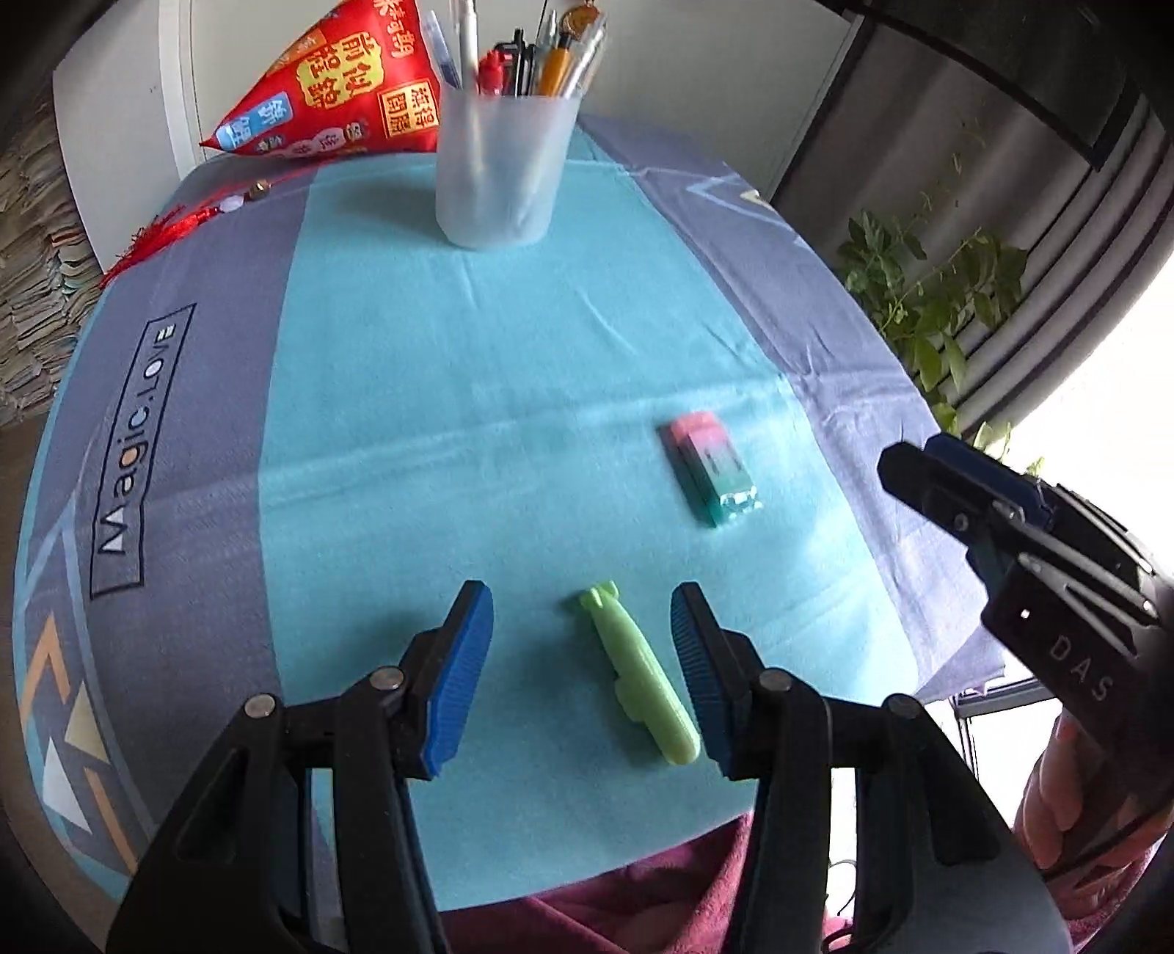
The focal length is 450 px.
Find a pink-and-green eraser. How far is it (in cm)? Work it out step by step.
Position in the image: (710, 468)
Opposite edges: (690, 413), (739, 515)
Size in pixels = sqrt((739 - 690)**2 + (515 - 413)**2) = 113 px
Real size ~ 4.7 cm
Distance = focal length * real size / size in pixels = 450 * 4.7 / 113 = 18.7 cm
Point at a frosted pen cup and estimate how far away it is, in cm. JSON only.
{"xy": [503, 162], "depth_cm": 17.9}
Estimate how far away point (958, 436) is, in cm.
50.3
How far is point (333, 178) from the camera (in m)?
0.241
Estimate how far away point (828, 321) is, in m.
0.274
